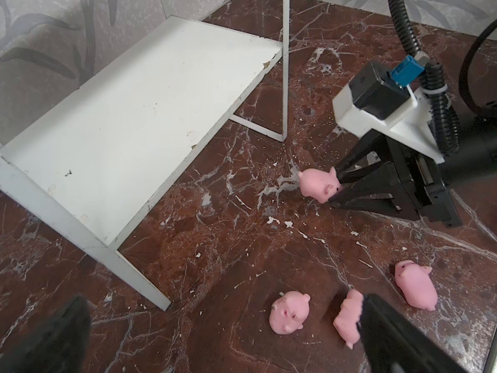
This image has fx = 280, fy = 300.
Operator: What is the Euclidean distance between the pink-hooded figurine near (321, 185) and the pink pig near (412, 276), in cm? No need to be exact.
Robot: ~13 cm
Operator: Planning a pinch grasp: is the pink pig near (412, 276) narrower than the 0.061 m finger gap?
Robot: yep
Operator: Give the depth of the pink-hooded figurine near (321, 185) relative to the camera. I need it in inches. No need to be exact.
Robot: ~12 in
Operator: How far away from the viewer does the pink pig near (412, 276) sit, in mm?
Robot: ~292 mm
